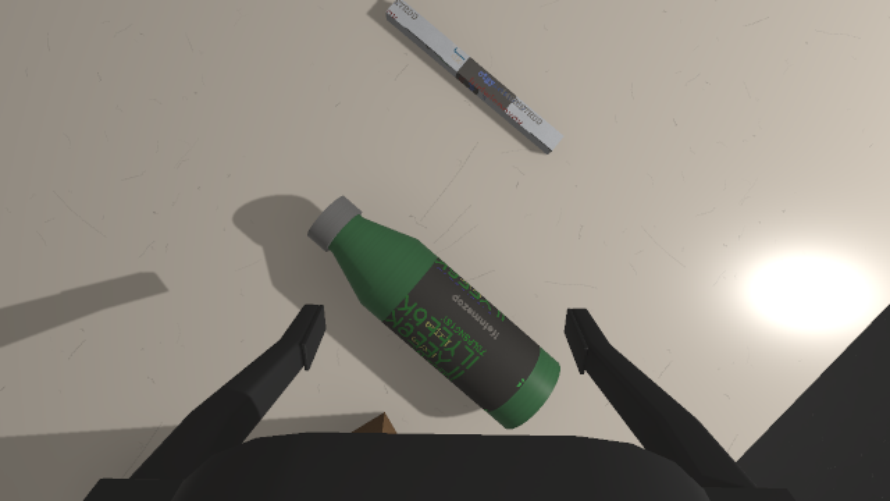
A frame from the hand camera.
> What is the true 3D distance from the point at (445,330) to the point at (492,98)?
About 0.144 metres.
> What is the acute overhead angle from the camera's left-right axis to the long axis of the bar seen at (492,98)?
About 39°.
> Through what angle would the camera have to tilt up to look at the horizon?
About 85°.
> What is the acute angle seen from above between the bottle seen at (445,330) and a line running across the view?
About 41°.
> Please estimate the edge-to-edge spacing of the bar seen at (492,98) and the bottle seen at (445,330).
About 0.095 metres.
